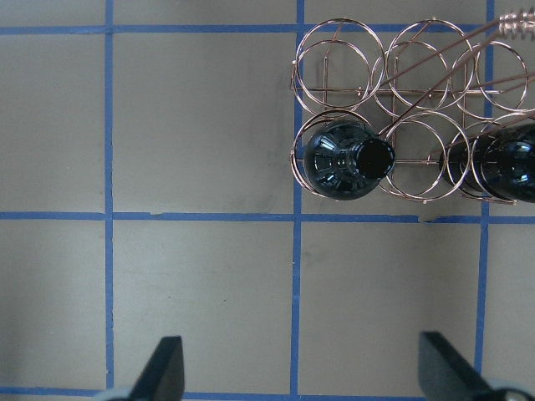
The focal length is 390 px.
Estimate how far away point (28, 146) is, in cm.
50.1
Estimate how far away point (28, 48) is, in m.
0.494
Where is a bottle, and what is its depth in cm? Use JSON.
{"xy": [346, 160], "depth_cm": 26.0}
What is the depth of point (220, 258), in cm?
50.2
